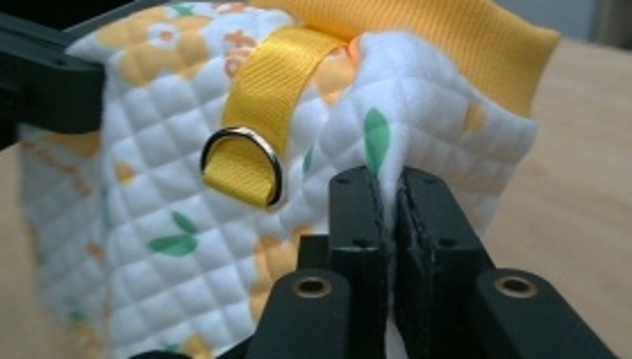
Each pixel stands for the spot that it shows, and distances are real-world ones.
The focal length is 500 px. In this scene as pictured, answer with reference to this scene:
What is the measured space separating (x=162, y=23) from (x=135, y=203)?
0.058 m

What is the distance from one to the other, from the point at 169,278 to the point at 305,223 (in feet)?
0.207

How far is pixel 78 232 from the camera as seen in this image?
19.4 centimetres

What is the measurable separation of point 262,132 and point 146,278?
0.239 feet

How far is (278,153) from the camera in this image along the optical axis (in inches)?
5.14

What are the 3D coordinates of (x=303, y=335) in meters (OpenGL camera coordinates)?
(-0.001, -0.018, -0.057)

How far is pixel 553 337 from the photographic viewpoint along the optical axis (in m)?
0.056

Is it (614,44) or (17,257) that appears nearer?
(17,257)

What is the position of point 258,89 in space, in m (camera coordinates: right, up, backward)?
(-0.015, 0.023, -0.129)

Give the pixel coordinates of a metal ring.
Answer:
(244,167)

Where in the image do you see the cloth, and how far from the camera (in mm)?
[405, 121], 97 mm

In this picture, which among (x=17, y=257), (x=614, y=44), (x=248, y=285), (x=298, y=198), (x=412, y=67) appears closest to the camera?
(x=412, y=67)

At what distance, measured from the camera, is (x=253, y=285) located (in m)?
0.151

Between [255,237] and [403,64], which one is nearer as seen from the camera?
[403,64]

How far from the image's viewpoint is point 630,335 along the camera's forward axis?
0.778 ft

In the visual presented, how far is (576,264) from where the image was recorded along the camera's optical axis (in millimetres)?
273

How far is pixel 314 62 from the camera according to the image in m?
0.124

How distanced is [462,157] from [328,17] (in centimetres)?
5.6

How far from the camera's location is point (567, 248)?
0.283m
